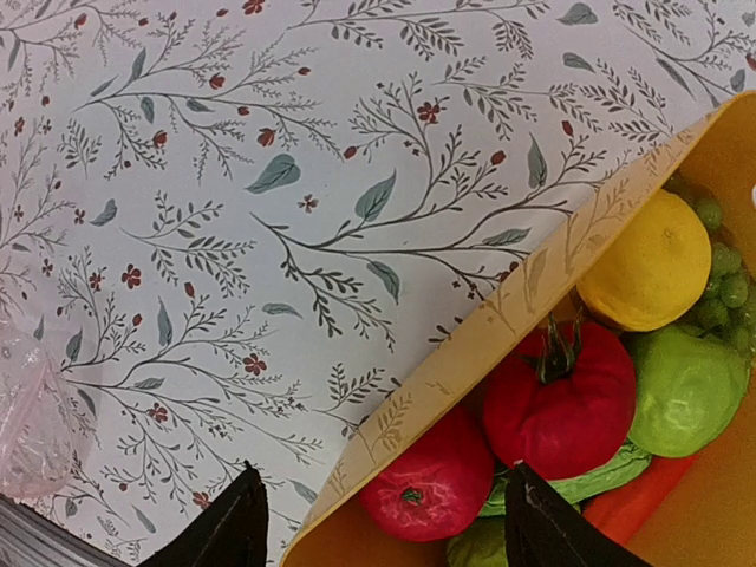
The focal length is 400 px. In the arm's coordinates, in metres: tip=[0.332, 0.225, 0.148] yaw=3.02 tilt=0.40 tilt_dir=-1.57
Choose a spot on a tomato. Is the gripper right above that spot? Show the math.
Tomato: pixel (429, 495)
Spot straight below the gripper: (395, 360)
Error right in the picture ≈ 0.016 m
Error up in the picture ≈ -0.046 m
Picture right, in the arm's axes = (cos(yaw), sin(yaw)) = (cos(3.02), sin(3.02)) = (-0.993, 0.121)
Picture up, in the arm's axes = (-sin(yaw), cos(yaw)) = (-0.121, -0.993)
Move = error right × picture right + error up × picture up = 0.016 × (-0.993, 0.121) + (-0.046) × (-0.121, -0.993) = (-0.010, 0.048) m
New position = tip + move = (0.332, 0.225) + (-0.010, 0.048) = (0.322, 0.273) m
Distance to move = √((-0.010)² + 0.048²) = 0.049 m
Lined up (within 0.02 m)? 0.049 ≥ 0.02, so no
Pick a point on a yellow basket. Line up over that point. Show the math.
Yellow basket: pixel (721, 150)
Spot straight below the gripper: (395, 360)
Error right in the picture ≈ 0.181 m
Error up in the picture ≈ 0.116 m
Picture right, in the arm's axes = (cos(yaw), sin(yaw)) = (cos(3.02), sin(3.02)) = (-0.993, 0.121)
Picture up, in the arm's axes = (-sin(yaw), cos(yaw)) = (-0.121, -0.993)
Move = error right × picture right + error up × picture up = 0.181 × (-0.993, 0.121) + 0.116 × (-0.121, -0.993) = (-0.194, -0.093) m
New position = tip + move = (0.332, 0.225) + (-0.194, -0.093) = (0.138, 0.132) m
Distance to move = √((-0.194)² + (-0.093)²) = 0.215 m
Already lined up (within 0.02 m)? 0.215 ≥ 0.02, so no
